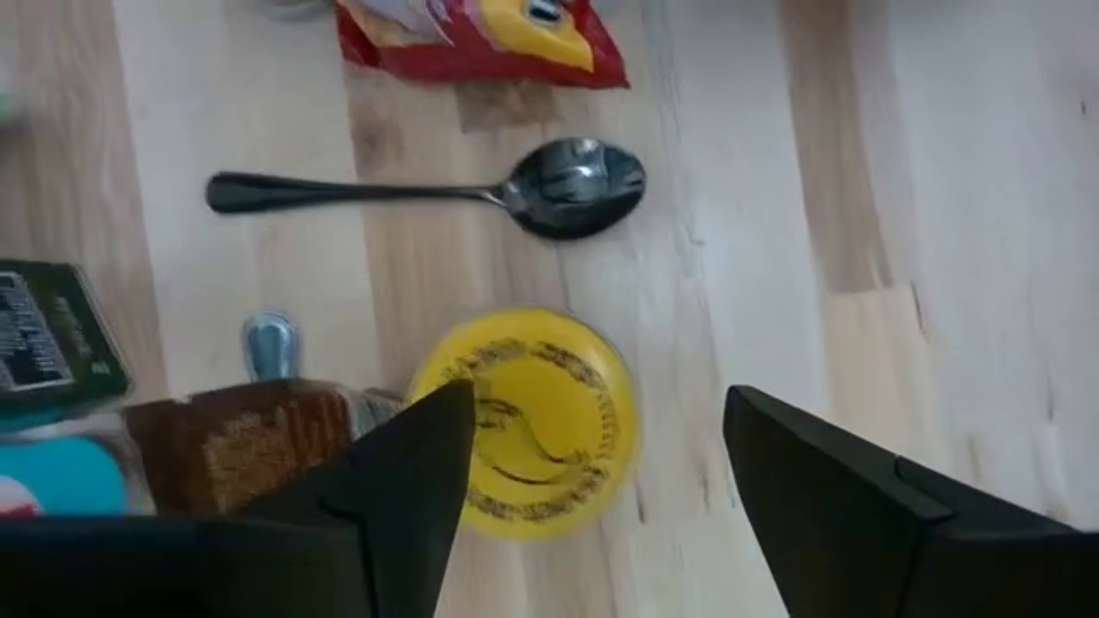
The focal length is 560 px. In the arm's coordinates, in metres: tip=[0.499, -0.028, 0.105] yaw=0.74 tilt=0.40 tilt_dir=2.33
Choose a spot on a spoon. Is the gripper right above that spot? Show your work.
Spoon: pixel (581, 189)
Where the gripper would land: (601, 405)
Offset right in the image ≈ -0.001 m
Offset up in the image ≈ 0.067 m
Image right, in the arm's axes = (cos(yaw), sin(yaw)) = (cos(0.74), sin(0.74)) = (0.738, 0.674)
Image up, in the arm's axes = (-sin(yaw), cos(yaw)) = (-0.674, 0.738)
Move = offset right × image right + offset up × image up = -0.001 × (0.738, 0.674) + 0.067 × (-0.674, 0.738) = (-0.046, 0.049) m
Goal = tip + move = (0.499, -0.028) + (-0.046, 0.049) = (0.453, 0.021) m
Length of the move = √((-0.046)² + 0.049²) = 0.067 m
Lined up (within 0.02 m)? 0.067 ≥ 0.02, so no
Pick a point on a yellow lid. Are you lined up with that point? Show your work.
Yellow lid: pixel (522, 421)
Where the gripper would land: (601, 405)
Offset right in the image ≈ -0.016 m
Offset up in the image ≈ -0.003 m
Image right, in the arm's axes = (cos(yaw), sin(yaw)) = (cos(0.74), sin(0.74)) = (0.738, 0.674)
Image up, in the arm's axes = (-sin(yaw), cos(yaw)) = (-0.674, 0.738)
Move = offset right × image right + offset up × image up = -0.016 × (0.738, 0.674) + (-0.003) × (-0.674, 0.738) = (-0.010, -0.013) m
Goal = tip + move = (0.499, -0.028) + (-0.010, -0.013) = (0.489, -0.041) m
Length of the move = √((-0.010)² + (-0.013)²) = 0.016 m
Lined up (within 0.02 m)? 0.016 < 0.02, so yes
